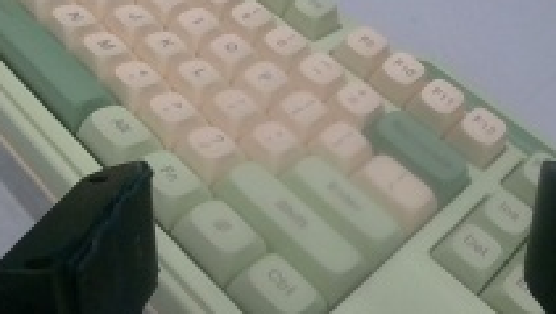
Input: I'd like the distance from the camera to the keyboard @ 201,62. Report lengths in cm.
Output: Approximately 20.8 centimetres
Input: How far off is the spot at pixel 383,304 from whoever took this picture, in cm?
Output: Approximately 16.0 centimetres
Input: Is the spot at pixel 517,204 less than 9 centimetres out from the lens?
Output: No
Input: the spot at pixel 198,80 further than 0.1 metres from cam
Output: Yes
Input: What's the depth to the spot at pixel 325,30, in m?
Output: Approximately 0.239 metres
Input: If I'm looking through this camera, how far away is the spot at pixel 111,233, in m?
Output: Approximately 0.079 metres
